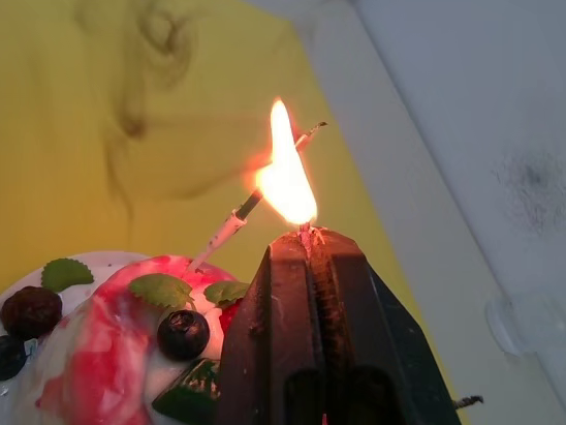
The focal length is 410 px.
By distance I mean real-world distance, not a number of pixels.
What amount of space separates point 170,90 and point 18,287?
186mm

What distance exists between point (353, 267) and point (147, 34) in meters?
0.294

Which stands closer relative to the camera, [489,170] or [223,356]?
[223,356]

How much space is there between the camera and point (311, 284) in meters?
0.076

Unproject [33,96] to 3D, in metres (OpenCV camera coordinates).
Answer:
(-0.135, -0.062, 0.209)

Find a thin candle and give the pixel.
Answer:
[243, 212]

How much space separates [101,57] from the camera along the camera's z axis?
0.846 feet

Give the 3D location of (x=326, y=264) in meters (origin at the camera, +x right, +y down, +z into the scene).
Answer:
(0.009, 0.010, 0.081)

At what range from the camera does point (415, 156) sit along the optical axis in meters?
0.616

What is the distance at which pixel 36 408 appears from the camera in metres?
0.120

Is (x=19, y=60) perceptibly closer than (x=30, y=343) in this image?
No

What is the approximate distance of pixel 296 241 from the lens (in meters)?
0.094

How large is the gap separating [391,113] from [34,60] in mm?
531

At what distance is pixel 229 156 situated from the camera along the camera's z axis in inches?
11.83

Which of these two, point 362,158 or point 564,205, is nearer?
point 362,158

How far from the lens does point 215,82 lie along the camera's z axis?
333mm

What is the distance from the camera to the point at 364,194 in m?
0.429

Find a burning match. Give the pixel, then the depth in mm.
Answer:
(303, 230), 103 mm
